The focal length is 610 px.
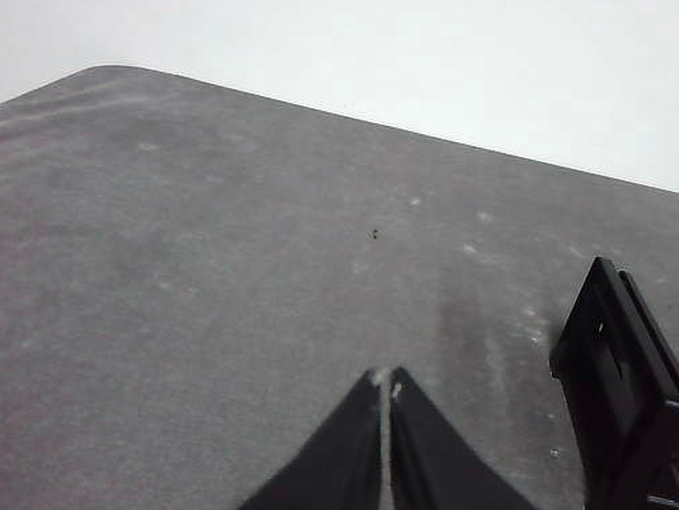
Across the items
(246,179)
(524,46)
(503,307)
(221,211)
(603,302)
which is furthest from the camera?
(524,46)

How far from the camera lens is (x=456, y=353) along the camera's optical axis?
36.9 centimetres

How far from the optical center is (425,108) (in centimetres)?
70.2

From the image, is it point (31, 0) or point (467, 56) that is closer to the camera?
point (467, 56)

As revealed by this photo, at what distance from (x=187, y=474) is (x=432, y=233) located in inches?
11.65

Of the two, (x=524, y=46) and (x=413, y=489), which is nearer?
(x=413, y=489)

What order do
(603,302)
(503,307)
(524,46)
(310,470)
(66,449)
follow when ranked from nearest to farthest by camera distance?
(310,470) → (66,449) → (603,302) → (503,307) → (524,46)

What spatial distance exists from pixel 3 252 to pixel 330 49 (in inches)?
16.76

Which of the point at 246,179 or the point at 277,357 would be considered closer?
the point at 277,357

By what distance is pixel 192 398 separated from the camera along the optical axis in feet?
1.00

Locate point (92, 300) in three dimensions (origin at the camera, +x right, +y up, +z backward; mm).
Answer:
(-138, -26, -358)

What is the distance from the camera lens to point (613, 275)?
1.052ft

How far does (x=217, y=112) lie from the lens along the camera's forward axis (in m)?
0.66

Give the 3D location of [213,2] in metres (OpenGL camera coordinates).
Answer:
(-0.139, 0.280, -0.688)

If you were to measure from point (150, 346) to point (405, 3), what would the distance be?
480mm

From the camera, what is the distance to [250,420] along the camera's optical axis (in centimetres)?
29.9

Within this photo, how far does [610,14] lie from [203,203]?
461 mm

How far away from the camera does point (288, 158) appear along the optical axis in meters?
0.59

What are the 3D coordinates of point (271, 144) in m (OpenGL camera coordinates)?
(-0.068, 0.110, -0.615)

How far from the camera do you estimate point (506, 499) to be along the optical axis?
76mm

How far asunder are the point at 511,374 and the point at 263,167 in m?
0.30

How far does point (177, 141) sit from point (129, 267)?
21.7 centimetres

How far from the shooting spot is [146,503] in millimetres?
254
